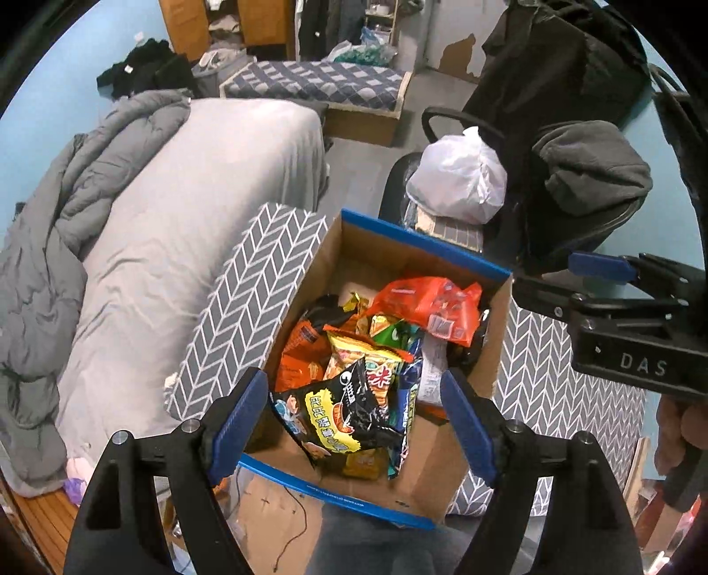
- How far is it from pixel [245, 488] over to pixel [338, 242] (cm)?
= 102.9
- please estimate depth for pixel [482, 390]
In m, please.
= 0.252
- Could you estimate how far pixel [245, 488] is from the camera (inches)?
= 31.9
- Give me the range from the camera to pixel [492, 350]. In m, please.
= 0.263
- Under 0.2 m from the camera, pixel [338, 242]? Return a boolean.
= False
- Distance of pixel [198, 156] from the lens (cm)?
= 77.7
